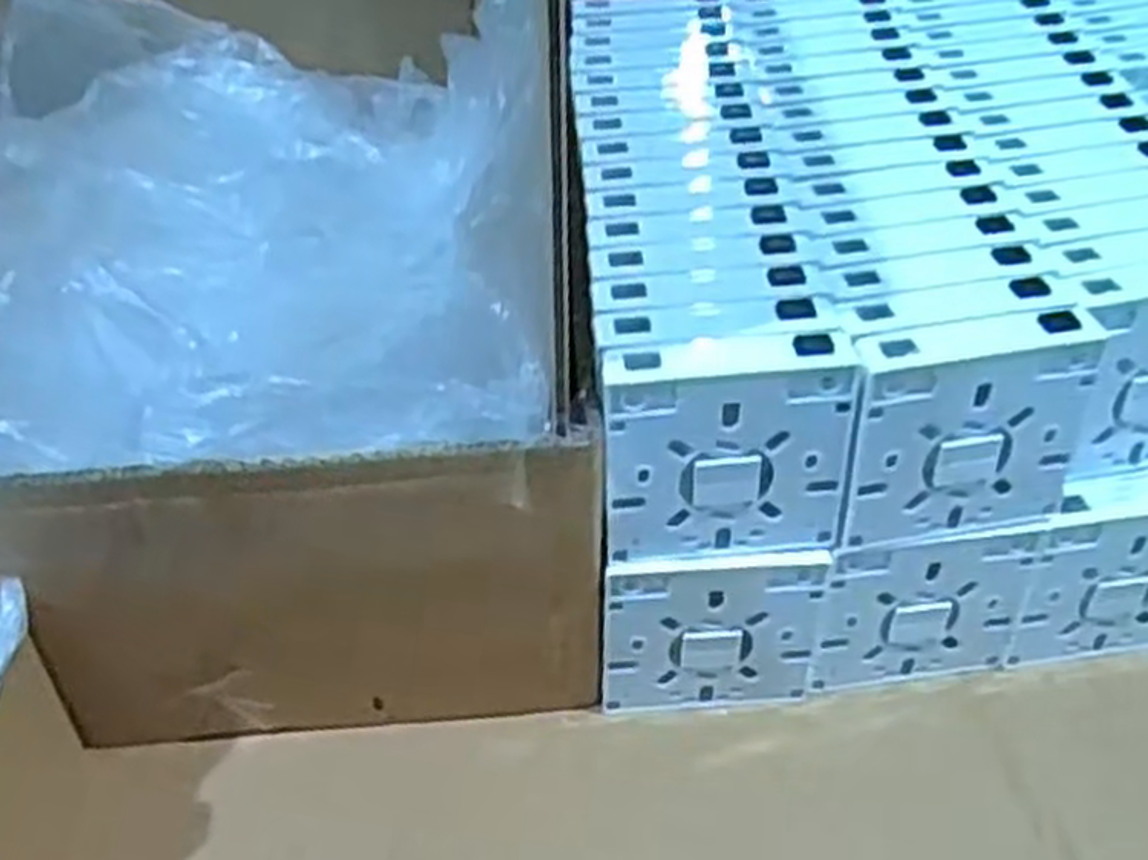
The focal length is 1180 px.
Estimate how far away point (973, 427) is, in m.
0.420
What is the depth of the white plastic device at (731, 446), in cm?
42.2
